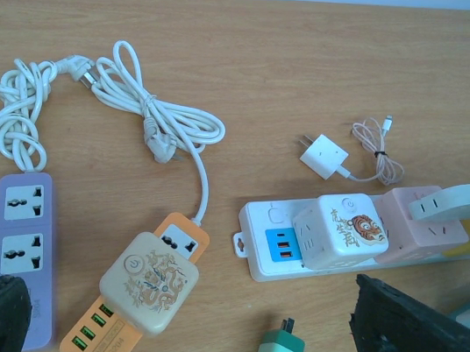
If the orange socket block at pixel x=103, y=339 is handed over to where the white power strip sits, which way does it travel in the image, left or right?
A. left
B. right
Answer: B
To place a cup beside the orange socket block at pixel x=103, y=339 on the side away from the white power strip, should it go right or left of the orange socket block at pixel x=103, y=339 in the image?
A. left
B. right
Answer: A
